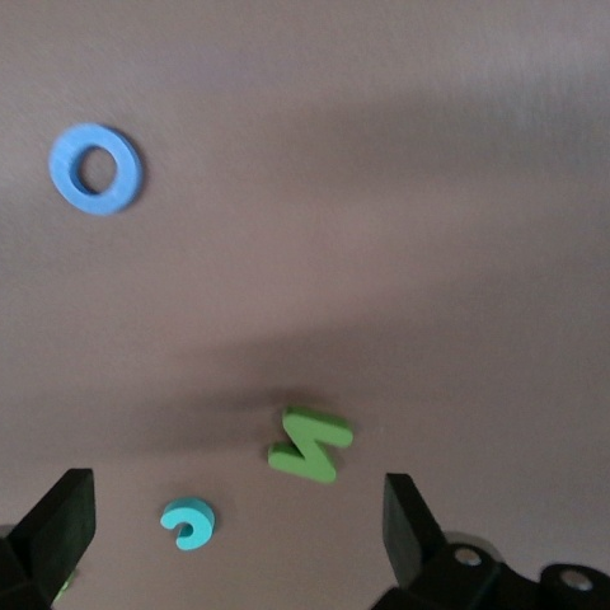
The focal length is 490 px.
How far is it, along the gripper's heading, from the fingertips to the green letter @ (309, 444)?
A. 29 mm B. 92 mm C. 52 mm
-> C.
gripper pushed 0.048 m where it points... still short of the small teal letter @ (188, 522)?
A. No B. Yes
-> B.
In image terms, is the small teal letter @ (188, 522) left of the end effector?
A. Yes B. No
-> A.
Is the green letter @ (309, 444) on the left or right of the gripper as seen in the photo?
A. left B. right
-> B.
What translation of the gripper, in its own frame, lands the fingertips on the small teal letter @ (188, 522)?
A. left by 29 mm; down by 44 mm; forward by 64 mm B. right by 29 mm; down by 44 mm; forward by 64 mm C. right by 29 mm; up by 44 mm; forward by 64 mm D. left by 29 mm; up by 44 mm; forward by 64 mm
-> A.
